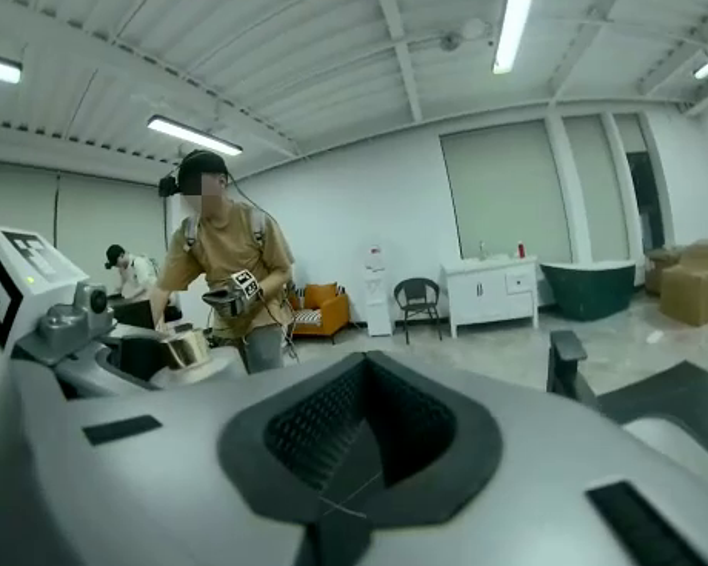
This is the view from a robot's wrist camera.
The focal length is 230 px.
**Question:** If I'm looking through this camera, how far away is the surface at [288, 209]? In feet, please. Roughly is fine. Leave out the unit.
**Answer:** 11

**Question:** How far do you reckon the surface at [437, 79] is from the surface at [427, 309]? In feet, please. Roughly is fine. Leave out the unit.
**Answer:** 9

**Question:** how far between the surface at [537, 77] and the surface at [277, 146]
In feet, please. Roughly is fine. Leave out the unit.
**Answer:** 11

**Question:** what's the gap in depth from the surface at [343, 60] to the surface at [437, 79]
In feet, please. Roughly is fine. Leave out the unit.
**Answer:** 1

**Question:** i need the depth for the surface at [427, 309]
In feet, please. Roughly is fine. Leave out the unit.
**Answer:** 9

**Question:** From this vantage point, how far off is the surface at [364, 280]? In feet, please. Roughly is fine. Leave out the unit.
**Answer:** 10

